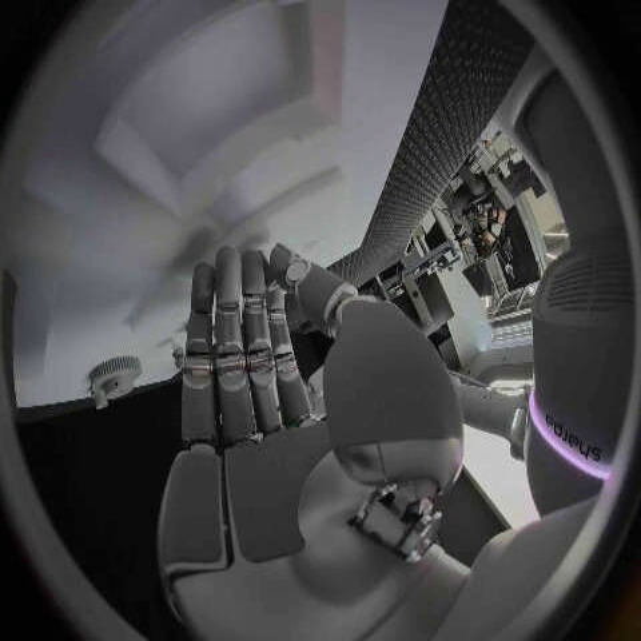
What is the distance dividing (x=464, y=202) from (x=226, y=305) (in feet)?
8.321

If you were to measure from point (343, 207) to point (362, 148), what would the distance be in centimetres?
5.0

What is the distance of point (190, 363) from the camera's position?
78 mm

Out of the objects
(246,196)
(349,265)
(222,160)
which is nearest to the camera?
(222,160)

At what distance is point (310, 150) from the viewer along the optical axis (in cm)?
7.7

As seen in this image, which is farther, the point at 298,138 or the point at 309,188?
the point at 309,188

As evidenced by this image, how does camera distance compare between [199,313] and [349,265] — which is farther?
[349,265]

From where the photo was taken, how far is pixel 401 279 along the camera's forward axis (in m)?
1.160

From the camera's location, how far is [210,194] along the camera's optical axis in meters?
0.067

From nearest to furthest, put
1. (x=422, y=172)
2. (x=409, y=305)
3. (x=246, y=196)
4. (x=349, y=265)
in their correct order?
1. (x=246, y=196)
2. (x=422, y=172)
3. (x=349, y=265)
4. (x=409, y=305)

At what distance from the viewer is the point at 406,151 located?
0.114 metres

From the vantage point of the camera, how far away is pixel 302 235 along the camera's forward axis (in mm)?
144

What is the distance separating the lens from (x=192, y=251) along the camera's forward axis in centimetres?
8.9

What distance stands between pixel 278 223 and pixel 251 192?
0.033m

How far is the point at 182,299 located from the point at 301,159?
118 mm

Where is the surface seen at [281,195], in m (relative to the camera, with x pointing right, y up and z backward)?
(-0.020, 0.058, -0.094)

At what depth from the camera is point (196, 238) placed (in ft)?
0.274

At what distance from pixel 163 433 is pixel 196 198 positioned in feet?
2.716

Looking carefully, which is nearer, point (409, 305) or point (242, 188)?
point (242, 188)

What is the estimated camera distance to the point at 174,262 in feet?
0.279

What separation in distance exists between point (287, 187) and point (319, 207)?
37 mm

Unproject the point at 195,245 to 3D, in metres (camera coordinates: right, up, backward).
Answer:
(-0.069, 0.034, -0.086)

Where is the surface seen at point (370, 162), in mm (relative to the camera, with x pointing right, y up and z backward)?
(39, 88, -105)
